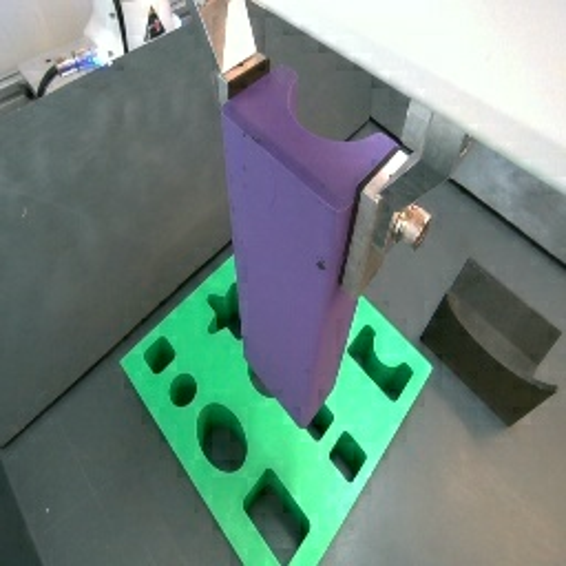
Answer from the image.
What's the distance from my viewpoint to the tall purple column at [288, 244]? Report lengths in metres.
The tall purple column at [288, 244] sits about 0.139 metres away.

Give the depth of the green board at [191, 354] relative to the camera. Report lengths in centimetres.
The camera is 34.8 centimetres from the green board at [191, 354].

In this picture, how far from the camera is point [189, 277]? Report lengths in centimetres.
Looks like 45.2 centimetres.

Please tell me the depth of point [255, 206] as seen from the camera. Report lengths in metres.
It's 0.145 metres away.

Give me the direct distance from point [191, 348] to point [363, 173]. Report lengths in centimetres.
Roughly 27.3 centimetres in a straight line.

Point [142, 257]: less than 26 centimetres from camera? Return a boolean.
false

